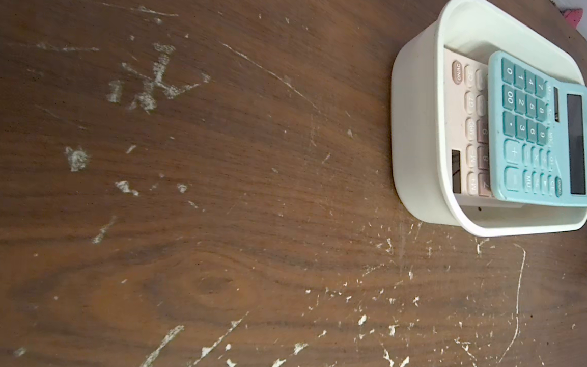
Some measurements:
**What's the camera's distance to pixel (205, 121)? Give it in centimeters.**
21.1 cm

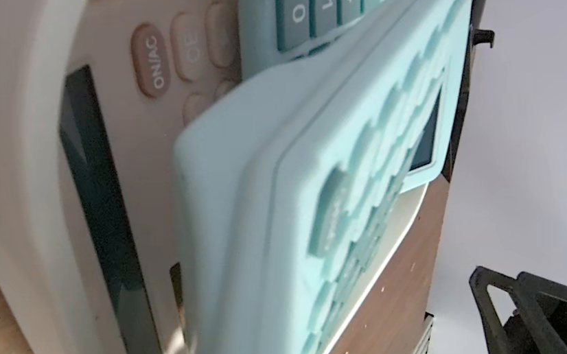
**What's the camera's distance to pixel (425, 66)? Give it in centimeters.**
10.9 cm

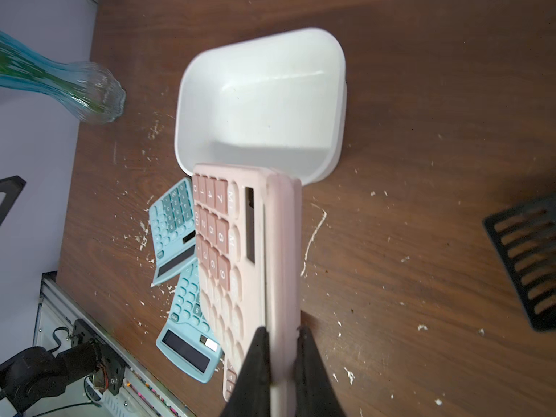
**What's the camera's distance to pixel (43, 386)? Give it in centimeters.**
44.4 cm

